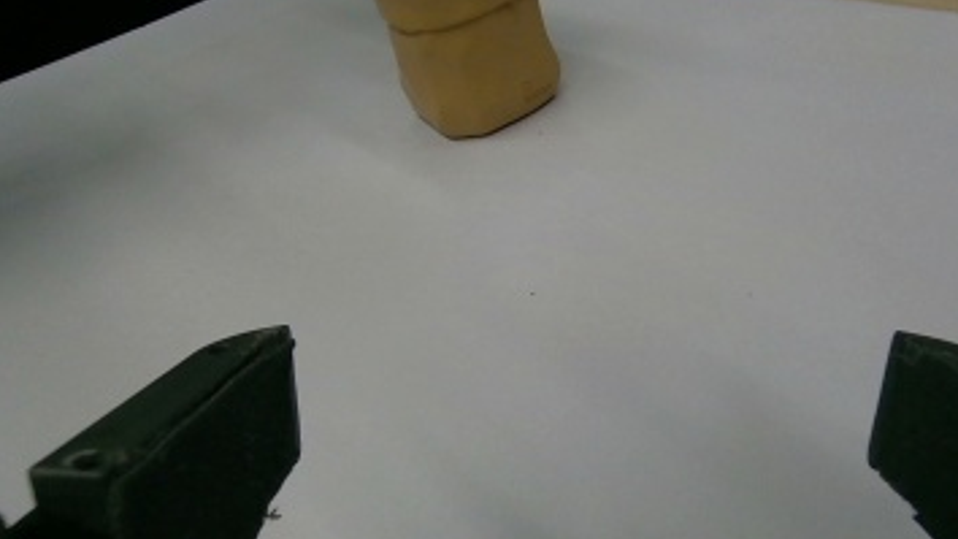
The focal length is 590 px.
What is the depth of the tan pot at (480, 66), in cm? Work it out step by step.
True size: about 7.4 cm
Opposite edges: (398, 65), (542, 19)
Size in pixels = sqrt((542 - 398)^2 + (65 - 19)^2) = 151 px
Depth = focal length * true size / size in pixels = 590 * 7.4 / 151 = 28.9 cm
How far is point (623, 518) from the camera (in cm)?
16.0
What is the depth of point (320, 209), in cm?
28.7
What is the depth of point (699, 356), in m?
0.191
